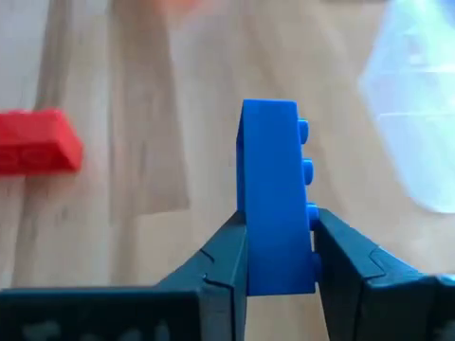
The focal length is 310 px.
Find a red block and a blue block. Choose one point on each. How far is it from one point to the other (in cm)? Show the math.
Red block: pixel (19, 142), depth ≈ 15.1 cm
Blue block: pixel (274, 170), depth ≈ 10.0 cm
Gap across the image ≈ 12.3 cm
Depth gap = 15.1 - 10.0 = 5.1 cm
Distance = √(gap across the image² + depth gap²) = √(12.3² + 5.1²) = 13.3 cm
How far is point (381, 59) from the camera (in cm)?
26.7
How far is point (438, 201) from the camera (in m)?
0.20
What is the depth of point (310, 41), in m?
0.27
